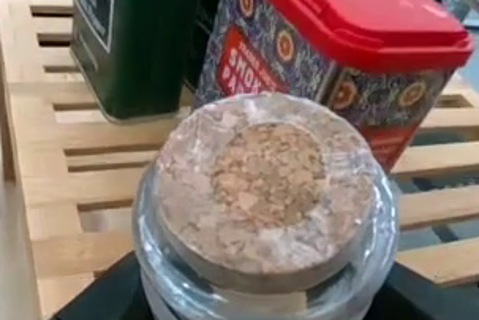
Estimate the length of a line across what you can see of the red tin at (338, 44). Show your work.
True span ≈ 7.0 cm
Edge pixels: (219, 3), (446, 81)
Span in the image = √((446 − 219)² + (81 − 3)²) = 240 px
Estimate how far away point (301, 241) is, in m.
0.07
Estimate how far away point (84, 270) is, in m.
0.15
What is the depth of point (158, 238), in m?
0.07
